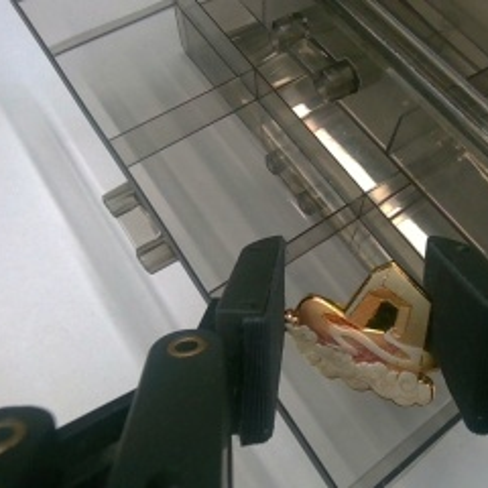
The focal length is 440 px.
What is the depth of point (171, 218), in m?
0.206
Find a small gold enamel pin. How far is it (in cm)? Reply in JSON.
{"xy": [362, 340], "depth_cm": 8.4}
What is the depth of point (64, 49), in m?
0.247
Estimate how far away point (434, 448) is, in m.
0.172
